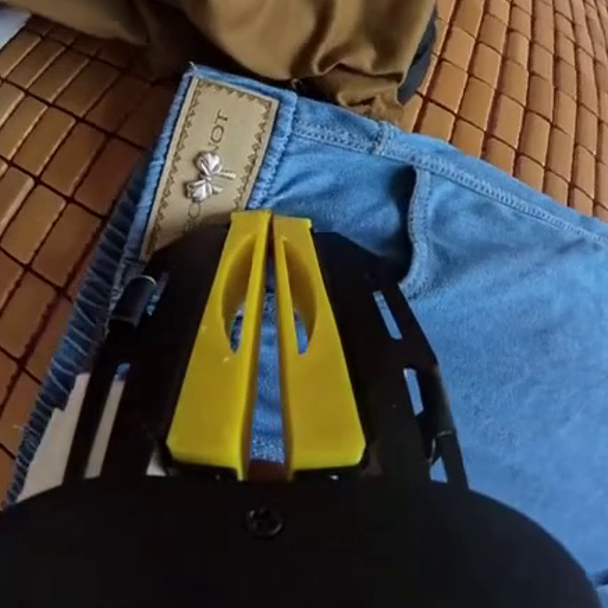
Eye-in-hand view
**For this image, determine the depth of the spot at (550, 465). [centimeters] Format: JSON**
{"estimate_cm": 19.5}

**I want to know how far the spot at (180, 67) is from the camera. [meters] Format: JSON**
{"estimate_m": 0.177}

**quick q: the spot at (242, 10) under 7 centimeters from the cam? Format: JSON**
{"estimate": false}

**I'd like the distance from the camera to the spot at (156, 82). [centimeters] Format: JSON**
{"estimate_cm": 18.7}

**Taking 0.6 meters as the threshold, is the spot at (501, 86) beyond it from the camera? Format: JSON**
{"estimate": false}

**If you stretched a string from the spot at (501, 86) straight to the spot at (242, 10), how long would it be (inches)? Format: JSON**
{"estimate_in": 8.3}

